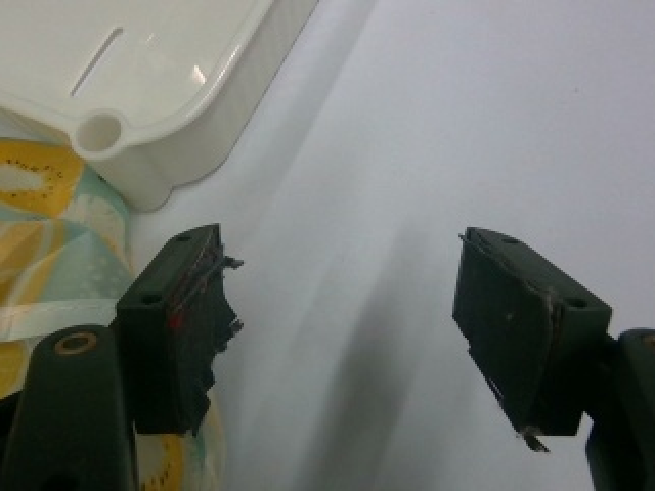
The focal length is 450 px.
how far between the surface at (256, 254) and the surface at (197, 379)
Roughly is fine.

Roughly 7 cm in a straight line.

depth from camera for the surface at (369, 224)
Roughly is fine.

About 15 cm.

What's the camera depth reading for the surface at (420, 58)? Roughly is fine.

17 cm.

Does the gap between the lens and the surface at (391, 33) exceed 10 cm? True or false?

True

